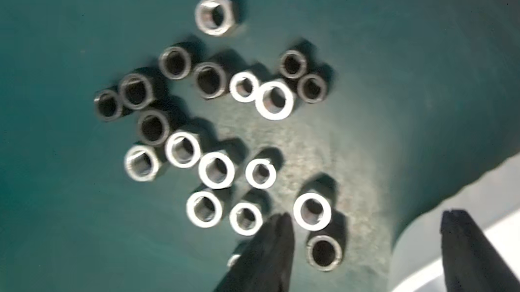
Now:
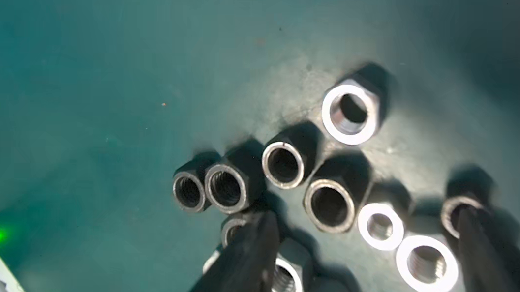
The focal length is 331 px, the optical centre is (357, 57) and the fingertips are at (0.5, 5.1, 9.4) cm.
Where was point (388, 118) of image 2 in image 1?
[243, 19]
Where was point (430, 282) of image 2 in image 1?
[279, 112]
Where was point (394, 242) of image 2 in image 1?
[254, 94]
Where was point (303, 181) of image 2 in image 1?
[190, 71]
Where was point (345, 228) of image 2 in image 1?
[221, 92]
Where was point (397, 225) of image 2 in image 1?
[255, 82]
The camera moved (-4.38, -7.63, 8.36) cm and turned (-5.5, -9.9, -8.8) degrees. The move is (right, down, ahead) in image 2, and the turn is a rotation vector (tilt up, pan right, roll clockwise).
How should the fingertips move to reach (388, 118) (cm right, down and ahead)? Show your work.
In image 1: (243, 19)
Lens distortion: small
With the camera's turn undone = (243, 19) rotated by (5.5, 9.9, 8.8) degrees = (312, -24)
Disparity in y = -24 - 118 = -142 px
Pixels from centre = -24 - 57 = -81 px
Depth = (focal length × move down - pixels from centre × move ahead) / disparity = (331 × (-7.63) - (-81) × 8.36) / (-142) = (-2525.53 - (-677.16)) / (-142) = -1848.37 / (-142) = 13.0 cm
Right of the camera ≈ 1.2 cm
Down from the camera ≈ 2.2 cm
From the fingertips = (right, down, depth) - fingertips = (1.2, 2.2, 13.0) - (0.5, 5.1, 9.4) = (0.7, -2.9, 3.6) cm
Between the fingers? no
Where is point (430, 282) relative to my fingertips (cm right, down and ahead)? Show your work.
In image 1: (279, 112)
Lens distortion: small
With the camera's turn undone = (279, 112) rotated by (5.5, 9.9, 8.8) degrees = (333, 71)
Disparity in y = 71 - 282 = -211 px
Pixels from centre = 71 - 57 = 14 px
Depth = (focal length × move down - pixels from centre × move ahead) / disparity = (331 × (-7.63) - 14 × 8.36) / (-211) = (-2525.53 - 117.04) / (-211) = -2642.57 / (-211) = 12.5 cm
Right of the camera ≈ 2.8 cm
Down from the camera ≈ 7.9 cm
From the fingertips = (right, down, depth) - fingertips = (2.8, 7.9, 12.5) - (0.5, 5.1, 9.4) = (2.3, 2.8, 3.1) cm
Between the fingers? no
